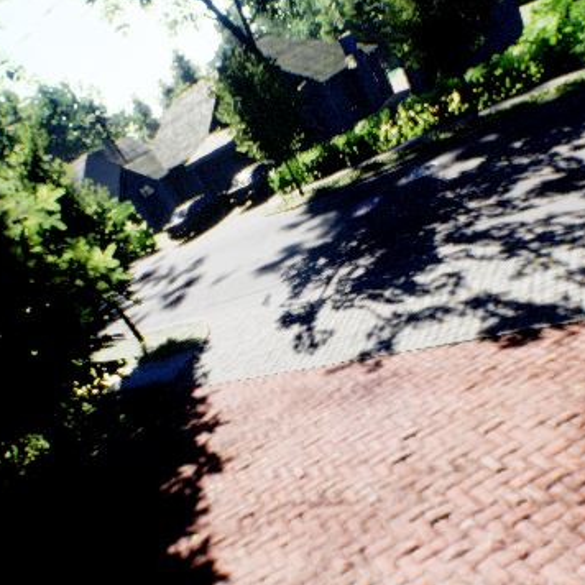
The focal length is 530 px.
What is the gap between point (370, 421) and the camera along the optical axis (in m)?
6.99

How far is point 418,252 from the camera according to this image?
11779 millimetres

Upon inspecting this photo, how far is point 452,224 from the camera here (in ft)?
40.0

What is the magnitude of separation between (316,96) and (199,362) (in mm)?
26014

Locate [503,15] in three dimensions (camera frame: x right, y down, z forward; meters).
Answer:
(12.29, -15.87, 31.27)

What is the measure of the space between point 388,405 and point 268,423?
215 cm

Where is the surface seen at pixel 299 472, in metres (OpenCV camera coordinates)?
(0.11, 2.34, 6.62)

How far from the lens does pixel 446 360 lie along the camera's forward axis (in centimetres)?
761

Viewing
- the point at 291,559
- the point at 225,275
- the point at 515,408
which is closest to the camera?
the point at 291,559

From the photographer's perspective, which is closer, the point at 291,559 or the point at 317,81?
the point at 291,559

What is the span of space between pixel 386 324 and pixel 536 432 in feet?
14.5

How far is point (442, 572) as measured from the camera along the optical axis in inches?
166

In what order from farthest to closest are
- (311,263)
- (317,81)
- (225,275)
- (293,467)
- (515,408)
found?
(317,81)
(225,275)
(311,263)
(293,467)
(515,408)

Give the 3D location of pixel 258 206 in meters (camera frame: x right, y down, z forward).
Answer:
(-1.71, -4.47, 28.50)

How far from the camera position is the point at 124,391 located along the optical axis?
531 inches

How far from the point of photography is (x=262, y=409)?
893 cm

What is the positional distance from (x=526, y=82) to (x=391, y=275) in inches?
527

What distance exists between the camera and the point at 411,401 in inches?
275

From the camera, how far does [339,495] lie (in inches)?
229

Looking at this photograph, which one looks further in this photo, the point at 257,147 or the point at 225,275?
the point at 257,147

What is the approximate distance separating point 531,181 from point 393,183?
22.0 feet

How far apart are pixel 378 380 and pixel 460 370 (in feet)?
4.39

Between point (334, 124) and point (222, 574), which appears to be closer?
point (222, 574)
